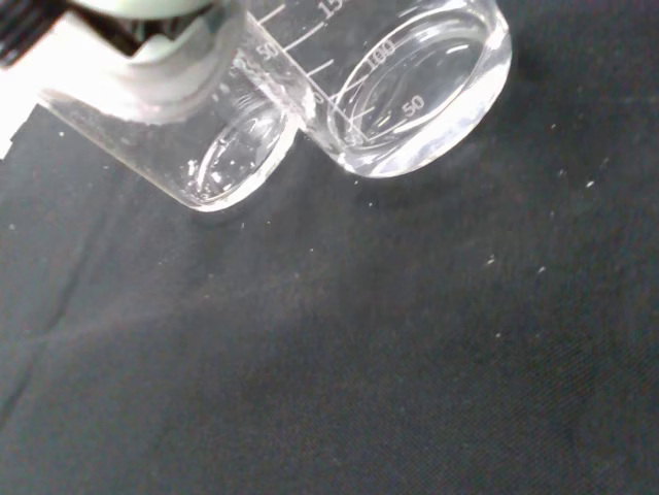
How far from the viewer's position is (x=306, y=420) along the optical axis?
15.2 cm

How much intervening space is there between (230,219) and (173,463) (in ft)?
0.288

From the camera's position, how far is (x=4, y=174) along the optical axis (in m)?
0.474

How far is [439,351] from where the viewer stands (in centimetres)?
13.8

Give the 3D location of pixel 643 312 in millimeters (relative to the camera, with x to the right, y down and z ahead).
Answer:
(56, 12, 115)

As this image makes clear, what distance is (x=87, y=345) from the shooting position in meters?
0.245

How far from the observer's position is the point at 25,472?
22.4cm

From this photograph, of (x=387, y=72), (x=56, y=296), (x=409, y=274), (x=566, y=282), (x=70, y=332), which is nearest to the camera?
(x=566, y=282)

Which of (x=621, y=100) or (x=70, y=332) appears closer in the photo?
(x=621, y=100)

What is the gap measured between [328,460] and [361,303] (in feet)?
0.129

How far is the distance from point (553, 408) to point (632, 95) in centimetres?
7.4

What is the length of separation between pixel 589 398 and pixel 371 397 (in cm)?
4.9

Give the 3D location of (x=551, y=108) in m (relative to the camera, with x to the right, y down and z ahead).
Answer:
(0.054, -0.034, 0.155)

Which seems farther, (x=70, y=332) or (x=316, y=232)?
(x=70, y=332)

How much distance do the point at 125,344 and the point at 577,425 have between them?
165 mm

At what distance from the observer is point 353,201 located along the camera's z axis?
0.609ft

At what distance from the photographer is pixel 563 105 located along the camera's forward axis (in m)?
0.153

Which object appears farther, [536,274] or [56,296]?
[56,296]

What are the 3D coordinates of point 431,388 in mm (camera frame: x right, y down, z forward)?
(21, 30, 134)

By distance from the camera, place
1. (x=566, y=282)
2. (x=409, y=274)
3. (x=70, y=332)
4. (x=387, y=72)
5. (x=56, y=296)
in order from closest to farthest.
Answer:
(x=566, y=282) < (x=409, y=274) < (x=387, y=72) < (x=70, y=332) < (x=56, y=296)

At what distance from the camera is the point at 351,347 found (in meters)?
0.155

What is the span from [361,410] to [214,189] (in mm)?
113

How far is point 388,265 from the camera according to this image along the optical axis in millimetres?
162
